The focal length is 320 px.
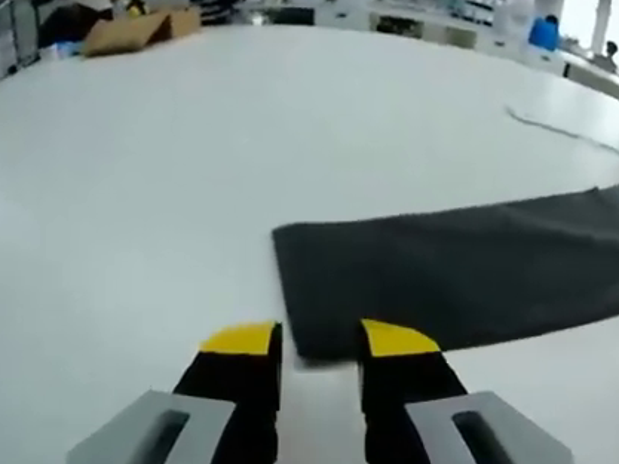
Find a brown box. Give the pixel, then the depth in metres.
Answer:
(141,27), 0.630 metres

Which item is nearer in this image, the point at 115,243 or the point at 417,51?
the point at 115,243

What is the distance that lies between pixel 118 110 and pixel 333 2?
2193 millimetres

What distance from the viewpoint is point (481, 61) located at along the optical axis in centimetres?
65.1

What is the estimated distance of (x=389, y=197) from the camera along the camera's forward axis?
0.221 meters

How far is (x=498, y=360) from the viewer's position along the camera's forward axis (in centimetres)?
13.3

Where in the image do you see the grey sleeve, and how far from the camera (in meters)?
(468, 263), 0.175 meters

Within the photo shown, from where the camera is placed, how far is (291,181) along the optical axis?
0.773 feet

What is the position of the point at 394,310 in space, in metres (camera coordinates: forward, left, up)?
(0.156, -0.043, -0.042)

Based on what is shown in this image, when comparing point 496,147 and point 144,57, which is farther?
point 144,57

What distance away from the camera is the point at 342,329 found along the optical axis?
0.488 ft

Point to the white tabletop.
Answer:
(95, 227)

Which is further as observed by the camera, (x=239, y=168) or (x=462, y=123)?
(x=462, y=123)

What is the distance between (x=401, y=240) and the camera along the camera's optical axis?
0.189 metres

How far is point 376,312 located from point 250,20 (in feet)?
8.828

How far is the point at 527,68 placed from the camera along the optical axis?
692mm

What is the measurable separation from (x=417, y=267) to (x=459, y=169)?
4.98 inches

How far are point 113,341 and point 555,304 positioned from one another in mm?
260

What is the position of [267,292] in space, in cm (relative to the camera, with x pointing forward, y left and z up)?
(16.6, 2.2, -3.3)

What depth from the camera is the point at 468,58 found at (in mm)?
657
